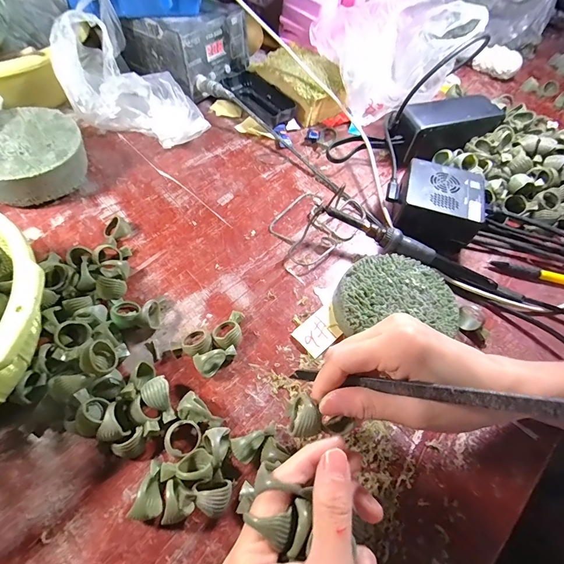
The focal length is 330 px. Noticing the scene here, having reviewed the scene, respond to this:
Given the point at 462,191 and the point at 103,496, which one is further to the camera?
the point at 462,191

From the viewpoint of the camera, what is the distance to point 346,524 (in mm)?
149

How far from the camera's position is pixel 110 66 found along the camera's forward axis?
1.279 ft

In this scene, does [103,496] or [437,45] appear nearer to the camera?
[103,496]

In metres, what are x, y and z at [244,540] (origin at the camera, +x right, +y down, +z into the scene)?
(-0.018, 0.121, 0.154)

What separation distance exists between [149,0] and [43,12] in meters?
0.115

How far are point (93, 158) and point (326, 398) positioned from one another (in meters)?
0.381

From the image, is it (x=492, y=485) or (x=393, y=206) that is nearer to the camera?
(x=492, y=485)

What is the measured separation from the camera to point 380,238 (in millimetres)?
321

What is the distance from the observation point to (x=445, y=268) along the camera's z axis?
320mm

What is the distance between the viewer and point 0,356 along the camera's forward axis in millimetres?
182

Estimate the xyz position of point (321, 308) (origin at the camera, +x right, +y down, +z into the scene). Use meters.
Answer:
(0.036, 0.024, 0.303)

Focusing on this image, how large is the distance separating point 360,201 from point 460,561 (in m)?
0.324

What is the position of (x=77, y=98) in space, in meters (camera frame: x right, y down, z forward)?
(-0.230, -0.207, 0.373)

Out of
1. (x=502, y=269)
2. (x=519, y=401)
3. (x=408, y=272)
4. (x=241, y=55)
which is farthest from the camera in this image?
(x=241, y=55)

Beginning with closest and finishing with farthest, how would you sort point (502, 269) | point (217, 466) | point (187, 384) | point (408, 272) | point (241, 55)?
point (217, 466) → point (187, 384) → point (408, 272) → point (502, 269) → point (241, 55)

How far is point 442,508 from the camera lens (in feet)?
0.742

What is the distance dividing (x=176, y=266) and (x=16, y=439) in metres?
0.174

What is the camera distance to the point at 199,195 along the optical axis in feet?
1.213

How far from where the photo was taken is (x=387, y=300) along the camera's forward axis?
0.933ft

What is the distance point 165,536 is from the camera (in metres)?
0.207

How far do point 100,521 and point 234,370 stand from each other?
0.125 meters

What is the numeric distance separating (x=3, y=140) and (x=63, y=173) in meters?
0.068
